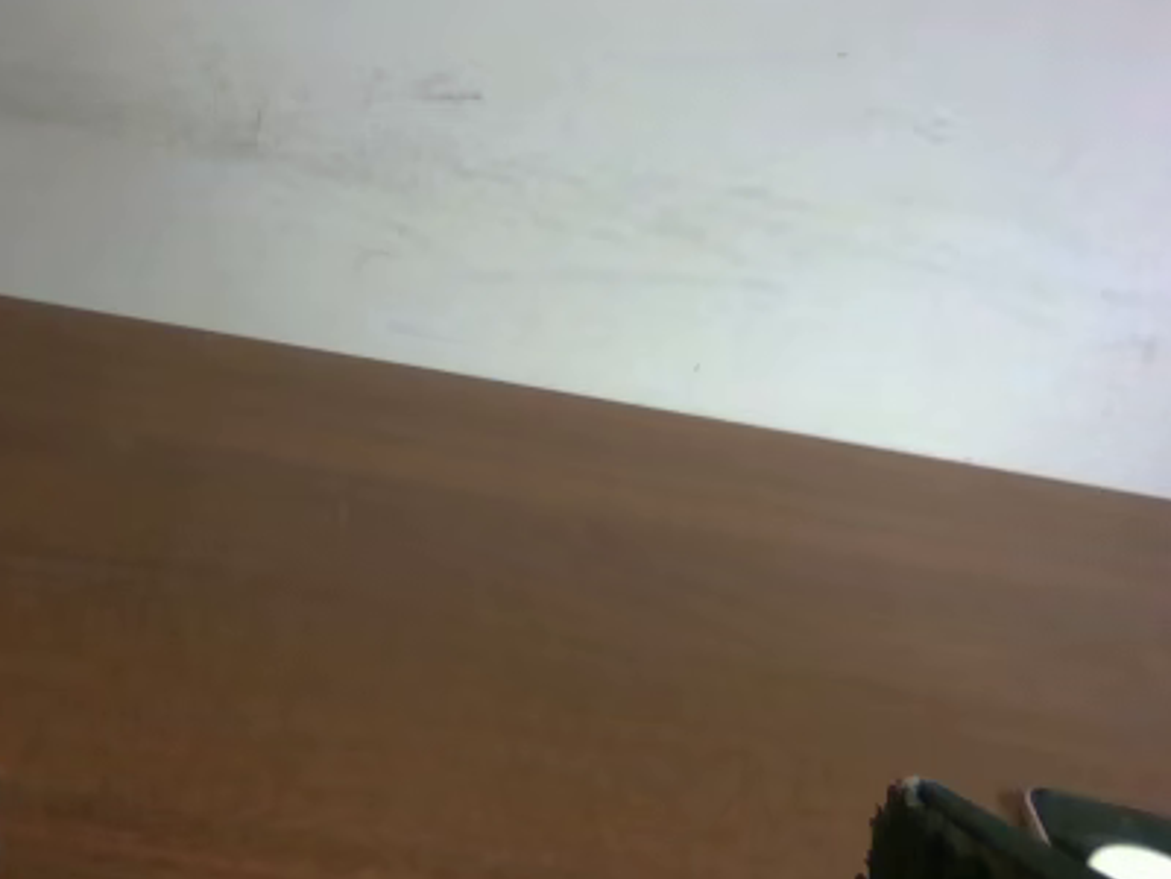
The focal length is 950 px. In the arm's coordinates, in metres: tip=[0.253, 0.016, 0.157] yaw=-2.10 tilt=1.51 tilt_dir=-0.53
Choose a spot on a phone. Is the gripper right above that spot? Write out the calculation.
Phone: at (1169, 857)
Going straight down, the gripper lands: below the image
Gap right in the image ≈ 0.283 m
Gap up in the image ≈ 0.162 m
Image right, in the arm's axes = (cos(yaw), sin(yaw)) = (cos(-2.10), sin(-2.10)) = (-0.505, -0.863)
Image up, in the arm's axes = (-sin(yaw), cos(yaw)) = (0.863, -0.505)
Move = gap right × image right + gap up × image up = 0.283 × (-0.505, -0.863) + 0.162 × (0.863, -0.505) = (-0.003, -0.326) m
Target = tip + move = (0.253, 0.016) + (-0.003, -0.326) = (0.250, -0.310) m
Distance to move = √((-0.003)² + (-0.326)²) = 0.326 m
Lined up (within 0.02 m)? 0.326 ≥ 0.02, so no
